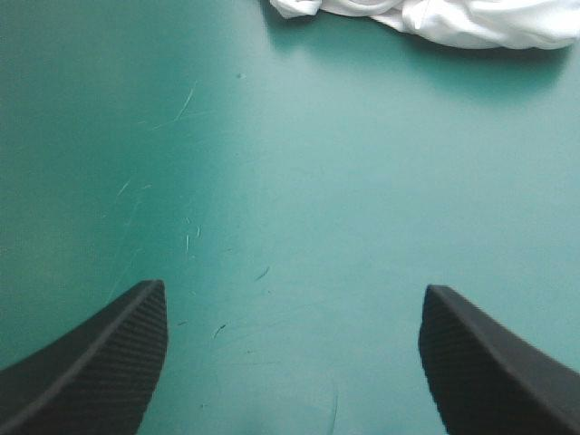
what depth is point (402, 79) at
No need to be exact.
Estimated at 12 in.
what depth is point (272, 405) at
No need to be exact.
Estimated at 7 in.
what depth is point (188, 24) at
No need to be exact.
Estimated at 14 in.
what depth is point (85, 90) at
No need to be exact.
Estimated at 13 in.
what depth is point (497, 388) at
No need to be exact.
Estimated at 3 in.
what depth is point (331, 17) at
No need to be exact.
Estimated at 14 in.
